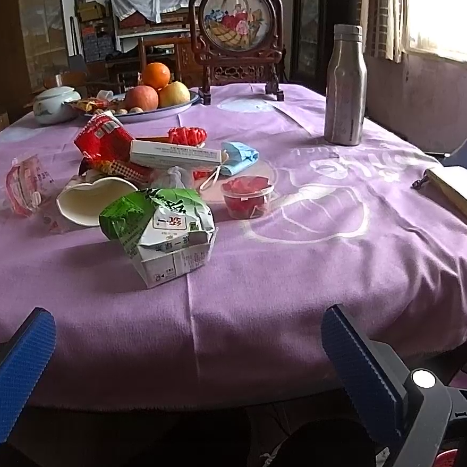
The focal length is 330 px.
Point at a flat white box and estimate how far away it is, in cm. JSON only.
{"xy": [178, 154], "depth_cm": 35.5}
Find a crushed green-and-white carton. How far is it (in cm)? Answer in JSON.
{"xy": [167, 231], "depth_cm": 23.6}
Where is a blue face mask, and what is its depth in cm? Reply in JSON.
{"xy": [239, 159], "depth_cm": 42.3}
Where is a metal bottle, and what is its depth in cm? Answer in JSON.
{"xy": [345, 87], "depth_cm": 46.8}
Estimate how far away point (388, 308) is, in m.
0.21
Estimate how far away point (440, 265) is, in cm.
22.3
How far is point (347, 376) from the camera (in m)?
0.08
